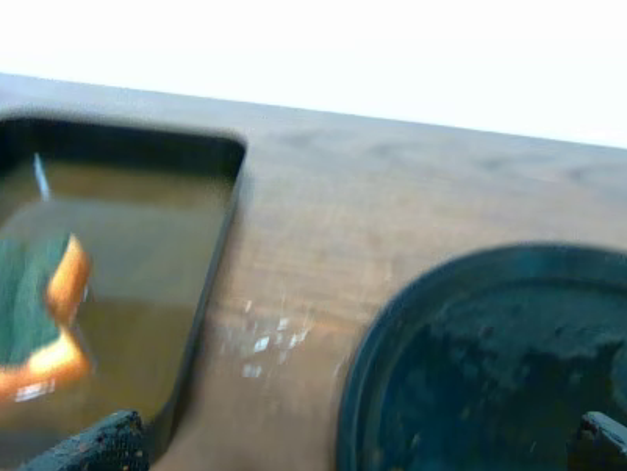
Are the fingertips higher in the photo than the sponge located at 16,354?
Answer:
no
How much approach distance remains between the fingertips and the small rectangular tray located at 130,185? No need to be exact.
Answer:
roughly 12 in
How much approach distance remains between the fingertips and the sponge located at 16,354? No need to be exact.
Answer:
roughly 5 in
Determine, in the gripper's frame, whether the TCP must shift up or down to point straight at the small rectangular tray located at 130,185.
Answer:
down
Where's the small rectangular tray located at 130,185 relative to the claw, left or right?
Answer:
left
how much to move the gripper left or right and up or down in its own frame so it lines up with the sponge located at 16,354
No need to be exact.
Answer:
left by 6 in, down by 3 in
